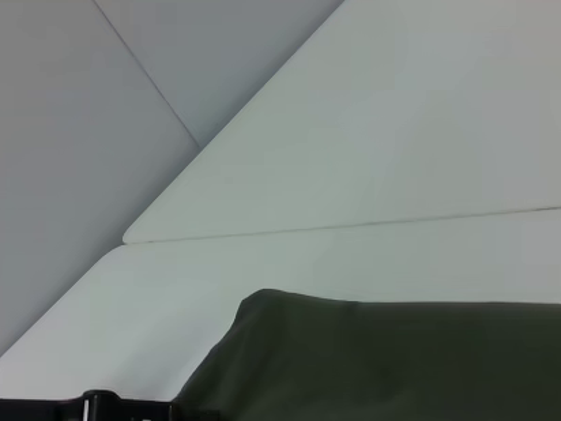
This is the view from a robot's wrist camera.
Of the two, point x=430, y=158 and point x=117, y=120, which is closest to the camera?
Point x=430, y=158
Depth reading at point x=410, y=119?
75.0 centimetres
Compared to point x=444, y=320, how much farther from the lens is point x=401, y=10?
56.9 centimetres
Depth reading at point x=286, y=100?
102.6 centimetres
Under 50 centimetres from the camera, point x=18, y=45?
Nope
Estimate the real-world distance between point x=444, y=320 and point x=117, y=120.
63.3 centimetres
